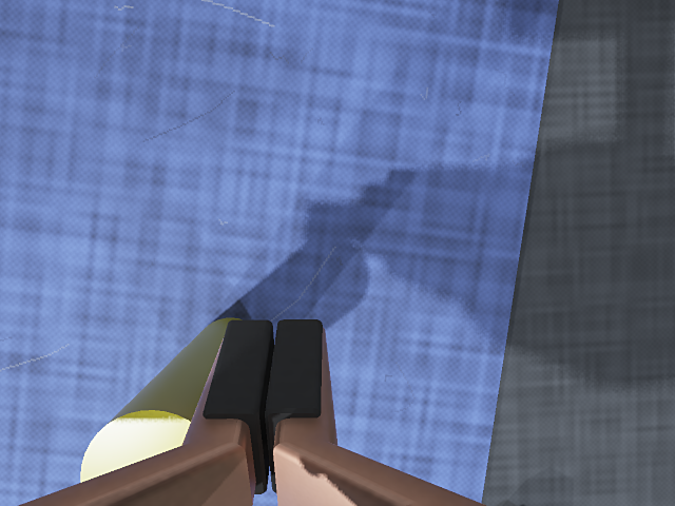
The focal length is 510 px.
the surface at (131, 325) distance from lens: 18.7 cm.
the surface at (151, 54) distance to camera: 18.0 cm.
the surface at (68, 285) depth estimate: 18.5 cm.
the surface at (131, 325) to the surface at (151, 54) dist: 9.8 cm.
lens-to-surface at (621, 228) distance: 19.3 cm.
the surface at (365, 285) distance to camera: 18.9 cm.
